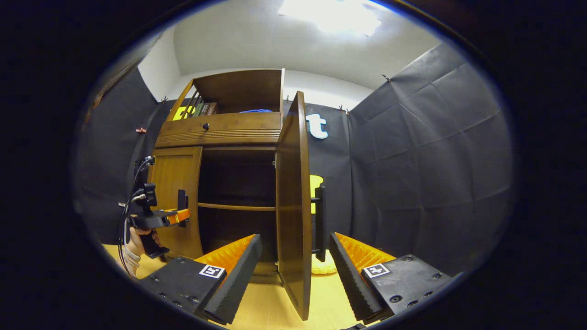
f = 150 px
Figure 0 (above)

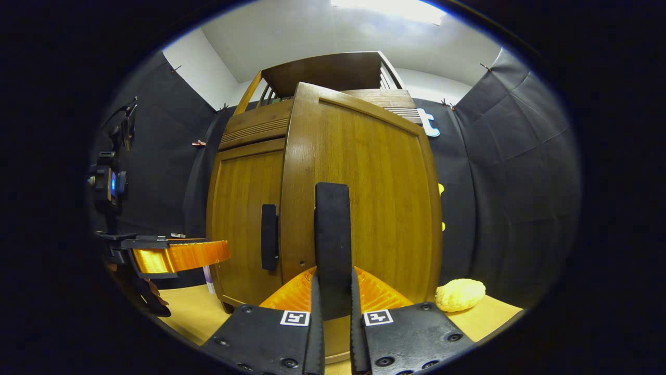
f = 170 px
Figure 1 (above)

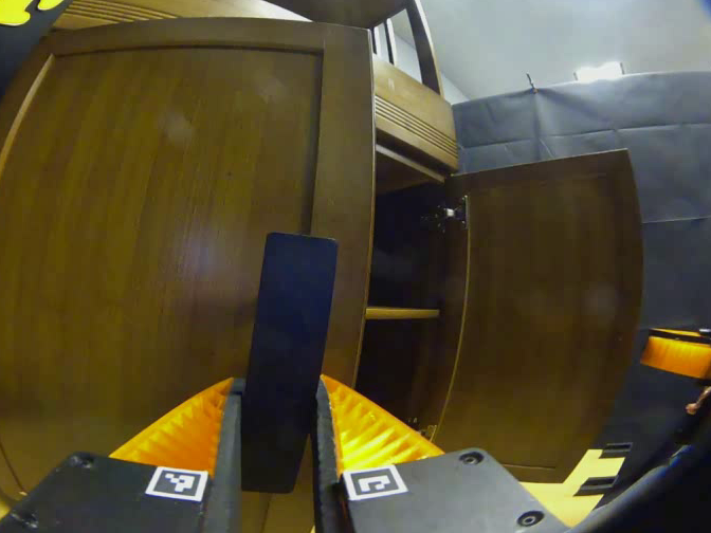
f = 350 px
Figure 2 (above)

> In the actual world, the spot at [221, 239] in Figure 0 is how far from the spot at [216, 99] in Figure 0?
Estimated: 103.7 cm.
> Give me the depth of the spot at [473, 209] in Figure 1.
The camera is 78.5 cm from the spot at [473, 209] in Figure 1.
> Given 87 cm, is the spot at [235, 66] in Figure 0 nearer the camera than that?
No.
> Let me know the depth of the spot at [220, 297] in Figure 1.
I'd say 32.9 cm.
